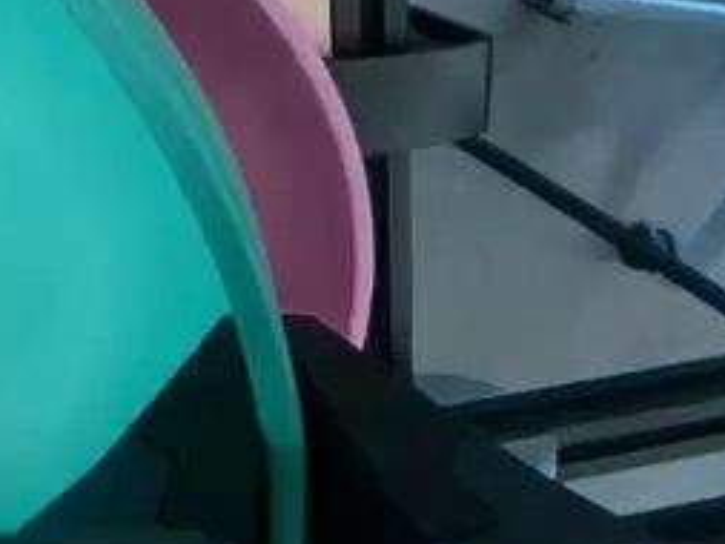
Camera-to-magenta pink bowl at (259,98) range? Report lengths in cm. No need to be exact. Approximately 23cm
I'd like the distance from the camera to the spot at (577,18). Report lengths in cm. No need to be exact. Approximately 111cm
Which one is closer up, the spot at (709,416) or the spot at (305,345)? The spot at (305,345)
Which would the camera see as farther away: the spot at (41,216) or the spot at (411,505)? The spot at (41,216)
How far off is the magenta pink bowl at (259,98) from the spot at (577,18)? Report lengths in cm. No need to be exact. Approximately 95cm
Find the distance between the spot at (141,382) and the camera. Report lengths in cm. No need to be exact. Approximately 12cm
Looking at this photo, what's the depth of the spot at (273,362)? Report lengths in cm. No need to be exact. Approximately 8cm
